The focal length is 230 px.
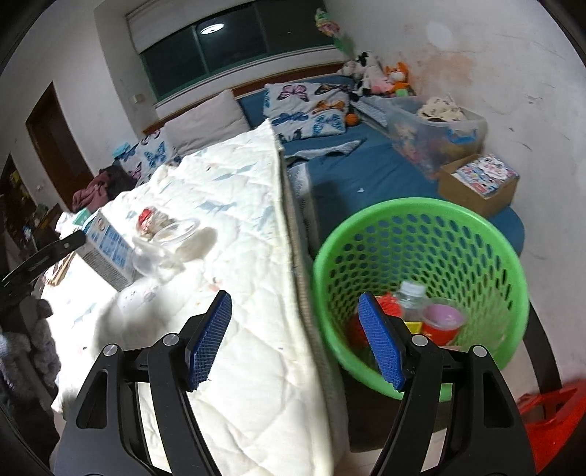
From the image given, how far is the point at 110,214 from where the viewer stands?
20.60 inches

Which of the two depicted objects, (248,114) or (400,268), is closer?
(400,268)

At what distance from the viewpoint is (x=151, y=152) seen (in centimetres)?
143.0

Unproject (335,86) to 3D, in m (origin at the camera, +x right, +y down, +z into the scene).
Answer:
(0.284, -1.042, 1.309)

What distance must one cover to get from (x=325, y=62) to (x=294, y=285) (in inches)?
94.21

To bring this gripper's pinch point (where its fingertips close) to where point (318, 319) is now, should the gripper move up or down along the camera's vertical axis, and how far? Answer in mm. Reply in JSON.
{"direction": "down", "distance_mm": 45}

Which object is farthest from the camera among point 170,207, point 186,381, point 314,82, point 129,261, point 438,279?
point 314,82

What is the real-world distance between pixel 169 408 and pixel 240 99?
1.752 metres

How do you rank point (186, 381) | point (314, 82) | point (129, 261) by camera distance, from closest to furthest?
point (186, 381) → point (129, 261) → point (314, 82)

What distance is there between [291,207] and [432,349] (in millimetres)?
275

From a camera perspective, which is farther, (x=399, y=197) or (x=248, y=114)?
(x=248, y=114)

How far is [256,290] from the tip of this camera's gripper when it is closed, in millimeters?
95

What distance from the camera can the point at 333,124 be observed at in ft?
4.146

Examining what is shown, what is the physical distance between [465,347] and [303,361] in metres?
0.274

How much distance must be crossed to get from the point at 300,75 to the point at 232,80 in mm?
767

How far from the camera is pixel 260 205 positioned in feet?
1.039

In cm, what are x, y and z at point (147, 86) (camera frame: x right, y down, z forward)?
(-163.8, -166.7, 168.9)

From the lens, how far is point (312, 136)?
1.308 meters

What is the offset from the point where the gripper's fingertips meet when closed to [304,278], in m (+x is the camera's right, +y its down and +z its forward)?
(0.009, 0.006, 0.099)

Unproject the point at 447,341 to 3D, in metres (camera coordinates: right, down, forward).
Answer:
(0.240, 0.165, 0.268)

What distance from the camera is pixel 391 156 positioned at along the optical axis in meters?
0.923

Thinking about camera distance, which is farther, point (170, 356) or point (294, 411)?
point (294, 411)

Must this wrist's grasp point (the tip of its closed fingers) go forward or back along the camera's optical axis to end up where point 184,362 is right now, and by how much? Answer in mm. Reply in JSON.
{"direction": "back", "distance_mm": 64}

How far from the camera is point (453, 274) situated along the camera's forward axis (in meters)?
0.309

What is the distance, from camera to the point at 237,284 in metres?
0.226

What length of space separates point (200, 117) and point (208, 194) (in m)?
1.323

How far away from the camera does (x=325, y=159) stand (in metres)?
1.029
